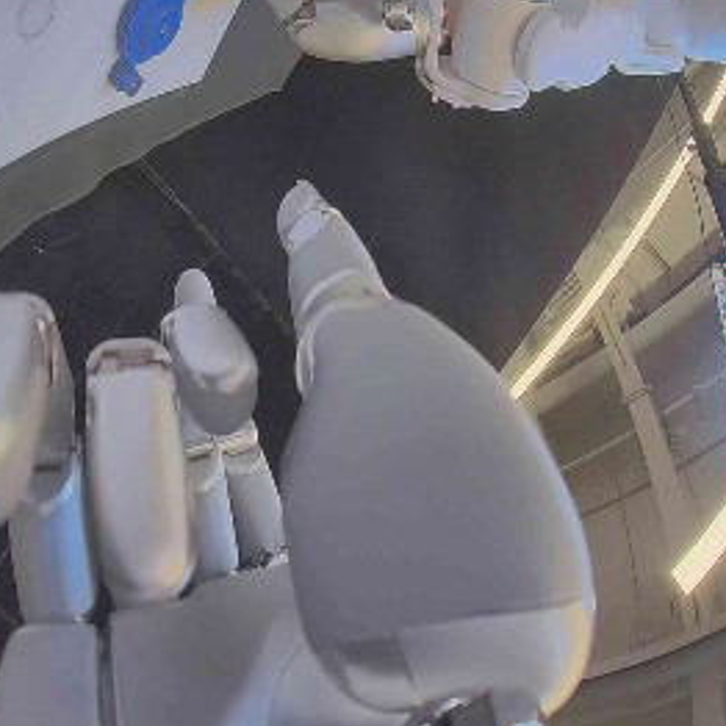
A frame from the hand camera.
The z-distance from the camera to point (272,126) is 87cm.
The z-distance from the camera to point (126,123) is 28cm.
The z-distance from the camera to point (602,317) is 244cm.
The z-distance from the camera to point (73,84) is 18cm.
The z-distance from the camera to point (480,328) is 129cm.
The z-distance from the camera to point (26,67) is 13cm.
